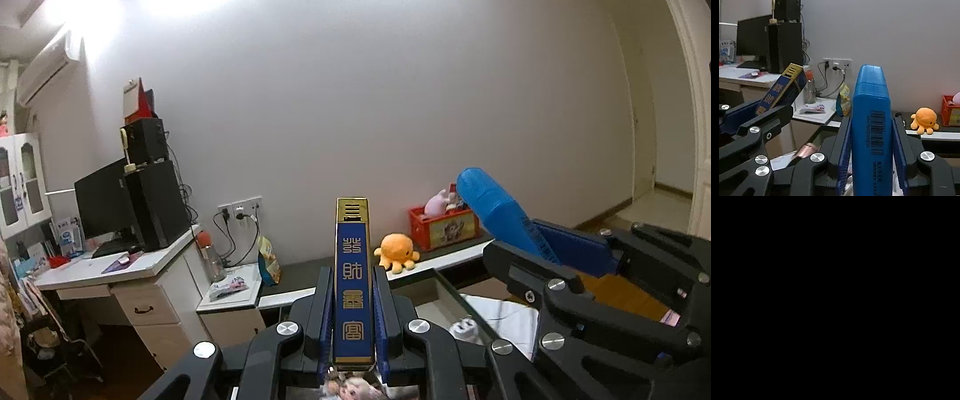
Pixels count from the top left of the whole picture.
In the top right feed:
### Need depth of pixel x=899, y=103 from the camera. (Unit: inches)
54.0 inches, roughly.

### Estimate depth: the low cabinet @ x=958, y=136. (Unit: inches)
37.7 inches or so.

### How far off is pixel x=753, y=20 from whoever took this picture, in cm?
142.8 centimeters, roughly.

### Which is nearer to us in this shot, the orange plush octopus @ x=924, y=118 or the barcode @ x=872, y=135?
The barcode is closer to the camera.

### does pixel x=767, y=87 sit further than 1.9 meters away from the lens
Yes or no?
no

